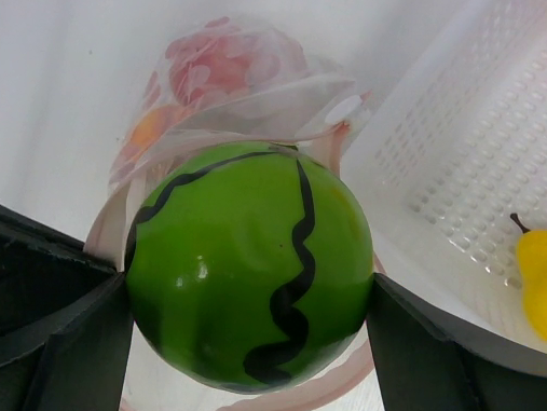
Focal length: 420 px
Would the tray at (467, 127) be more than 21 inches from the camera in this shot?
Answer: nope
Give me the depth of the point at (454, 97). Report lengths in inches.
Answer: 12.3
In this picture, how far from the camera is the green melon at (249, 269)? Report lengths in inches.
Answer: 4.2
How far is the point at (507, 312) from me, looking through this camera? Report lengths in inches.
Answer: 13.0
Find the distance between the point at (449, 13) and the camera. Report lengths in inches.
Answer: 14.4
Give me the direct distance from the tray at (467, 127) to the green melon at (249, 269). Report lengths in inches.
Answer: 12.0
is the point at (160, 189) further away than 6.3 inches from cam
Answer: nope
